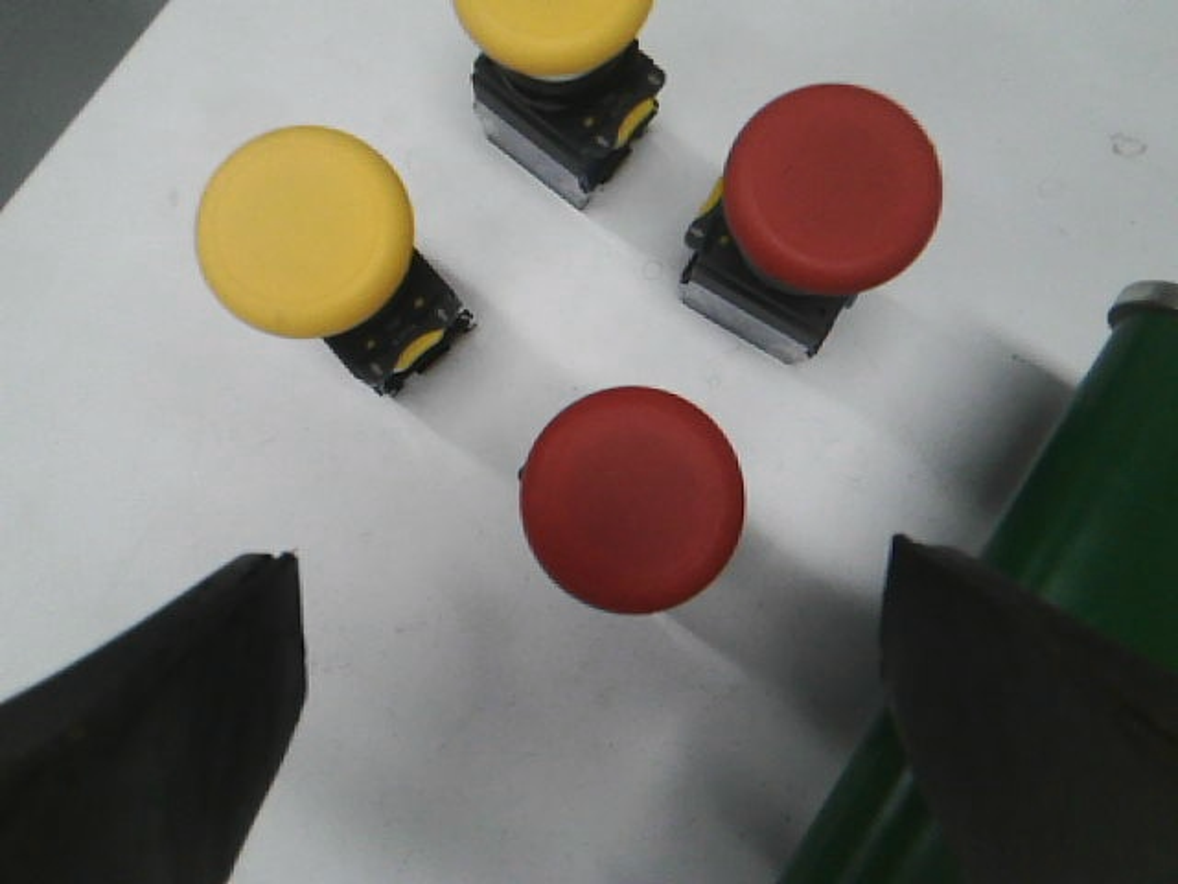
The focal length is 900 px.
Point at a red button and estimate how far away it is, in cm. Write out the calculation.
Position in the image: (632, 492)
Endpoints: (632, 387), (632, 612)
Apparent size = 612 - 387 = 225 px
Actual size ~ 3.8 cm
Depth = focal length * actual size / apparent size = 900 * 3.8 / 225 = 15.2 cm
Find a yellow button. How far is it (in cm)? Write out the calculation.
Position in the image: (304, 221)
Endpoints: (197, 232), (413, 232)
Apparent size = 413 - 197 = 216 px
Actual size ~ 3.8 cm
Depth = focal length * actual size / apparent size = 900 * 3.8 / 216 = 15.8 cm
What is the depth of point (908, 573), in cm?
11.0
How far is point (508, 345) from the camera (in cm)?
23.2
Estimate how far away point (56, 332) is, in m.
0.234
